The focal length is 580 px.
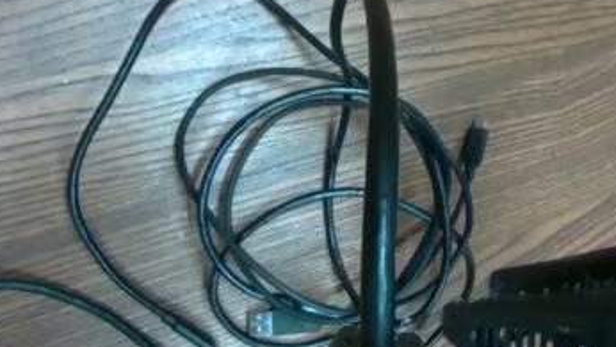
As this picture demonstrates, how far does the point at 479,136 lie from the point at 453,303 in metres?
0.155

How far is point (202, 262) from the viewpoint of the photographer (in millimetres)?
318

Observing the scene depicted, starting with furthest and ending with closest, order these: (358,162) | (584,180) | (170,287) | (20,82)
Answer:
(584,180), (358,162), (170,287), (20,82)

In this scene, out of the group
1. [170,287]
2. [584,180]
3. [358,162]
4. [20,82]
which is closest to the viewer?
[20,82]

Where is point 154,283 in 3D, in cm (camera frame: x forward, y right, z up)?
(31.2, -7.7, -5.6)

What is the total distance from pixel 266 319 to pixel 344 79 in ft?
0.463

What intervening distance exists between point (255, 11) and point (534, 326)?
8.60 inches

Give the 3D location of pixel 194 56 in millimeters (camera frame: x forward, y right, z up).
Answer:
(314, -58, 62)

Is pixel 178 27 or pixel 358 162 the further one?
pixel 358 162

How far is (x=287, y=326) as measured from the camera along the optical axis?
328mm

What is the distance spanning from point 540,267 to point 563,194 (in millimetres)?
159

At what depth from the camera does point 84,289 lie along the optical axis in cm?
30.4

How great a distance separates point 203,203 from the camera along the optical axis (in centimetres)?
31.2

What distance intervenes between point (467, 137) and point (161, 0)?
0.634ft

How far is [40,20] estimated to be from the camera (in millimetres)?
295

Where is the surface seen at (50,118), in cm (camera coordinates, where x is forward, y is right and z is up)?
(29.8, -12.3, 2.7)

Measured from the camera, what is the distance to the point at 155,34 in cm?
30.8

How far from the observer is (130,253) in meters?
0.309

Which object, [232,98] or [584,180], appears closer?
[232,98]

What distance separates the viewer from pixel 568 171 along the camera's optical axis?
377 mm

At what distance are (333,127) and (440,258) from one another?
10.4cm

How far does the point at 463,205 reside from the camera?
13.91 inches
